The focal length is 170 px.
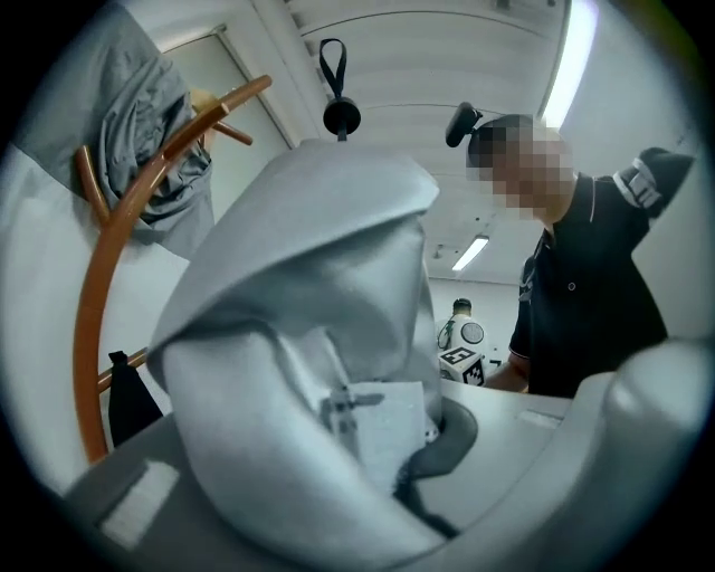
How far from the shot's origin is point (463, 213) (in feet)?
6.568

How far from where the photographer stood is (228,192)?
0.740 metres

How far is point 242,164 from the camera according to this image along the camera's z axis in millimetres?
788

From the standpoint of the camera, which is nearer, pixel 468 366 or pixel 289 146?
pixel 468 366

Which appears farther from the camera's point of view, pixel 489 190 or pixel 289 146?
pixel 489 190

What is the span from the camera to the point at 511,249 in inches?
89.10

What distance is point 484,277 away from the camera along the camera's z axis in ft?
10.119

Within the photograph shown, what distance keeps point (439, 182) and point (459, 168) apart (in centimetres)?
29.0

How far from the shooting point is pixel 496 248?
2.358 meters

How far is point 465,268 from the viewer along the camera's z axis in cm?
305.2

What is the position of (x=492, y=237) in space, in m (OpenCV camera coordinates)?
(2.114, -0.750, 2.190)

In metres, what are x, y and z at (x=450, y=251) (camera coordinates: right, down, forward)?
(1.654, -0.588, 2.751)

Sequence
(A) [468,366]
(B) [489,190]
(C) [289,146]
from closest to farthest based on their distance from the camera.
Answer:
(A) [468,366]
(C) [289,146]
(B) [489,190]

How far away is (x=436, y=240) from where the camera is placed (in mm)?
2633

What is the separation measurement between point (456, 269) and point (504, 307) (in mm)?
1216

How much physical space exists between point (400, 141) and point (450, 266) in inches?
99.84

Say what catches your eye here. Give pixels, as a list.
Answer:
- rack hook (229, 102)
- handle (342, 112)

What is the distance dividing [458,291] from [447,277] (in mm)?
401
